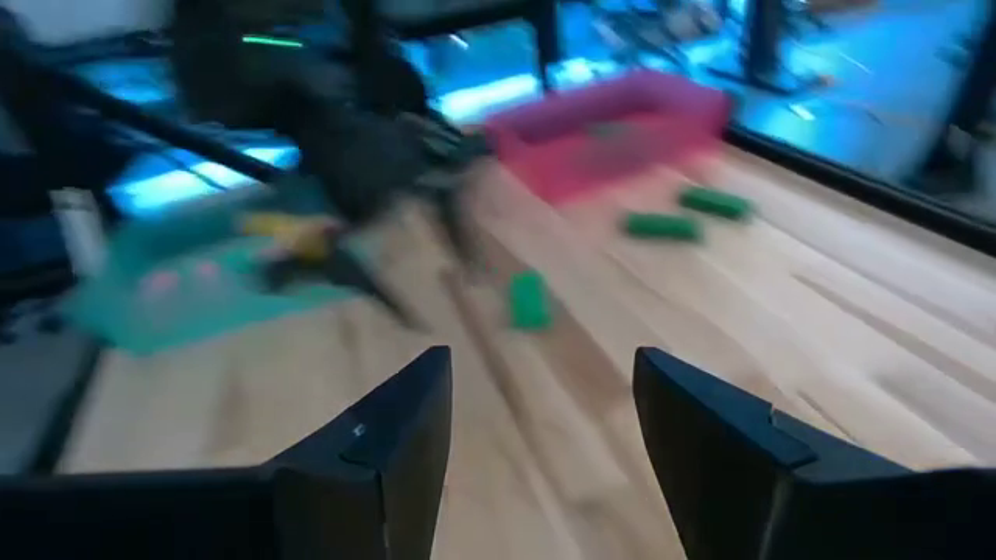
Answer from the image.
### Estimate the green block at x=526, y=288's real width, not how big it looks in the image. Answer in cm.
About 3.1 centimeters

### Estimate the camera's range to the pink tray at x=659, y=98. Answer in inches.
About 28.2 inches

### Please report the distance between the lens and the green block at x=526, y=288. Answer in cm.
About 44.0 centimeters

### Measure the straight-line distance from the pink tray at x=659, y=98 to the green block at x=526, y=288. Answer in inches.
About 16.9 inches

